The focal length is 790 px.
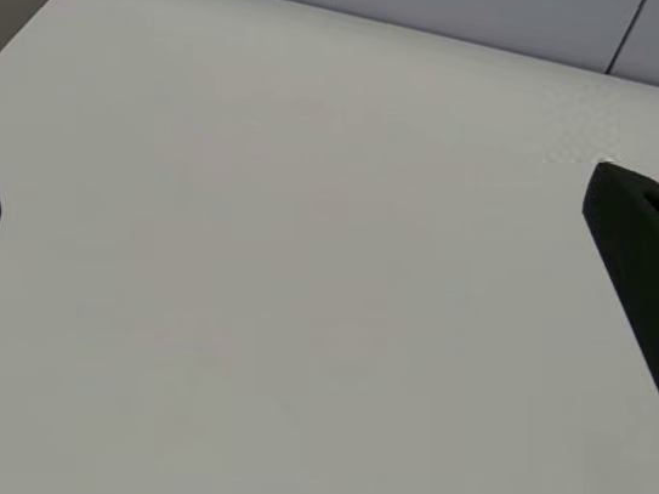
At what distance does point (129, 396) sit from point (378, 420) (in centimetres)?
11.6

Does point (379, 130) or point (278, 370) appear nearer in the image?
point (278, 370)

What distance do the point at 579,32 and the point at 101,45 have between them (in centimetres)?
35.8

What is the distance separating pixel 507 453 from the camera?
0.375 m

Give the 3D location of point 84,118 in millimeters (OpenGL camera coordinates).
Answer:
(-158, 83, -488)

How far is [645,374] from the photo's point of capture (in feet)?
1.384

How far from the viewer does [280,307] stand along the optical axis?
40.9cm

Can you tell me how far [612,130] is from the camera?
1.888 feet

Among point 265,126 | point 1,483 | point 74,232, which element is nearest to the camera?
point 1,483

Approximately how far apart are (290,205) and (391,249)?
2.53 inches

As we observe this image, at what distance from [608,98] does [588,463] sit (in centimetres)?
32.0

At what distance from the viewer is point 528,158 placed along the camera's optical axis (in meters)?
0.536

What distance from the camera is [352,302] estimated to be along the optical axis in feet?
1.380

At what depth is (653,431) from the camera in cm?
39.8

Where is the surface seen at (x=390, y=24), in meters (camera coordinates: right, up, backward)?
(0.046, 0.178, -0.628)

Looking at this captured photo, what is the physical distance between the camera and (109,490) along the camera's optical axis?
1.062 ft

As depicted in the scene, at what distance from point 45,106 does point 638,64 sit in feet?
1.447

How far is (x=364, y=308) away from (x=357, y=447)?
3.24 inches

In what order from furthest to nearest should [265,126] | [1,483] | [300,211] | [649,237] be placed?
[265,126]
[300,211]
[1,483]
[649,237]

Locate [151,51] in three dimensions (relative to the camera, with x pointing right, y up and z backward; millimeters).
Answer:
(-130, 142, -552)

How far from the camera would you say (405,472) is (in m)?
0.357

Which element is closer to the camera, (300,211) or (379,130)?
(300,211)

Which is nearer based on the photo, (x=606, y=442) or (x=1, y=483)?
(x=1, y=483)
